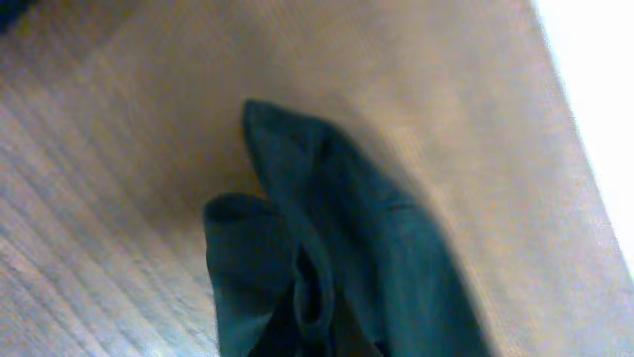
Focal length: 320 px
> Camera distance of the point at 556,138, in centimeters?
Estimated at 18.3 centimeters.
> What's the distance to the point at 115,29 from the camera position, in centimeters?
I'd estimate 9.6 centimeters.
> what depth is the point at 198,178 at
[centimeters]
10.7 centimeters, roughly.
> Relative to the point at 214,86, how far back does the point at 488,171 sit, in centimeters?
by 5.4 centimeters
